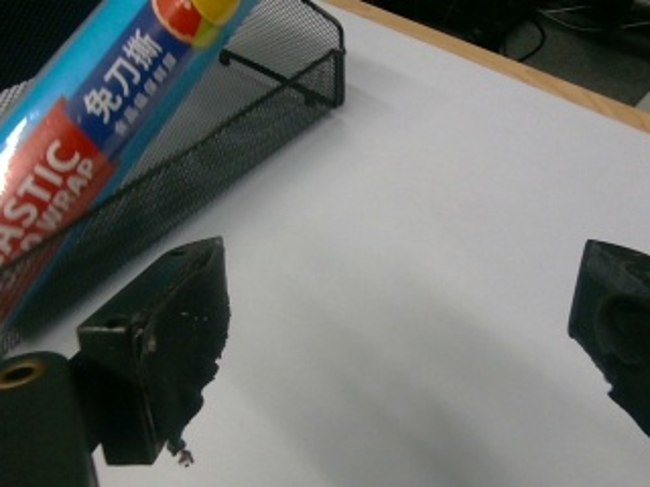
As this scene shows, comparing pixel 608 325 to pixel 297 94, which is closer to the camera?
pixel 608 325

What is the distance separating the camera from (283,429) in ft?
0.697

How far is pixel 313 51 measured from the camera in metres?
0.360

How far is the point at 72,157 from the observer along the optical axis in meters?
0.227

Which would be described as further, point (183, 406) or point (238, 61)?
point (238, 61)

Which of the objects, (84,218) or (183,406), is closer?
(183,406)

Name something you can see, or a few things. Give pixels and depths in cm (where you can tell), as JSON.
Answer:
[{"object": "box", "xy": [47, 153], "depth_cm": 22.2}, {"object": "basket", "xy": [261, 82]}]

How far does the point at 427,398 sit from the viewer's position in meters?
0.215

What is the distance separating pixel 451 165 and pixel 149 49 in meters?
0.204

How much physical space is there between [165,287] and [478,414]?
0.605 feet

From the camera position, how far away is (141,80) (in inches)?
9.19

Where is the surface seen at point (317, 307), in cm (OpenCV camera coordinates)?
(-0.3, 3.6, 25.1)

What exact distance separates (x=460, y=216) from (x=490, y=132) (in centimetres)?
9.2

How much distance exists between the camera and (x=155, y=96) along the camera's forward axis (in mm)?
241

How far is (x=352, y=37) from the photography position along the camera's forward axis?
0.427 metres

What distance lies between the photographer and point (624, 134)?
12.71 inches

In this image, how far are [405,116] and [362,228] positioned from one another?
0.393ft

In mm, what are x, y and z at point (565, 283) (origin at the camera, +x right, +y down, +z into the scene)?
(141, 23, 249)
